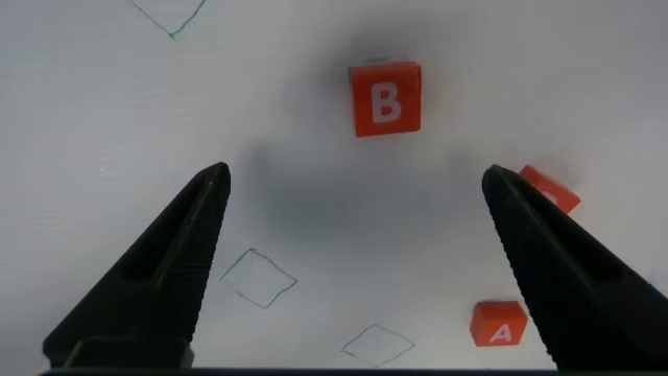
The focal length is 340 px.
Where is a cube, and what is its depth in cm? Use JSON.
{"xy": [557, 189], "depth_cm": 17.2}
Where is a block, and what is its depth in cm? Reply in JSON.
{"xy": [386, 84], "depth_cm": 14.4}
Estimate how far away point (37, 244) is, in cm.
20.3
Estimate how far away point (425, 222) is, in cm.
20.1
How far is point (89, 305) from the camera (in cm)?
6.9
